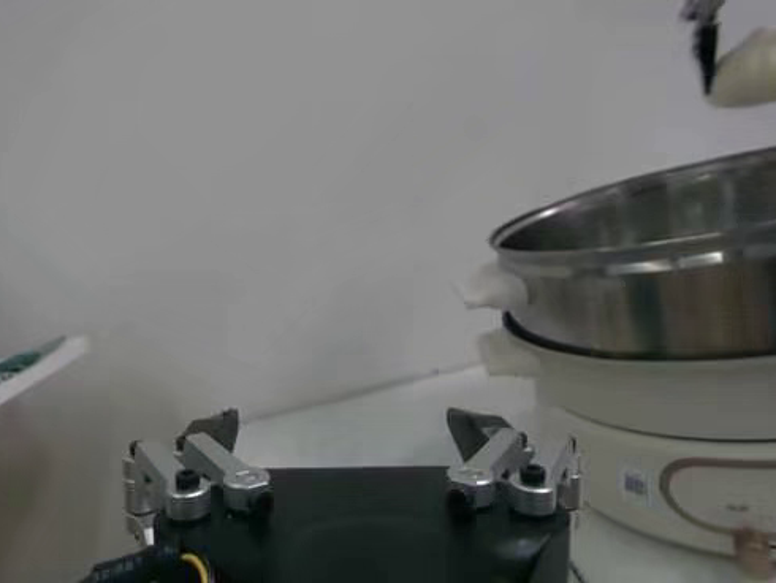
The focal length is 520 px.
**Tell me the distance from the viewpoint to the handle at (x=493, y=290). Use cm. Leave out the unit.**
39.1

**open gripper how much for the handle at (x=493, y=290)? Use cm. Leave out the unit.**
5.3

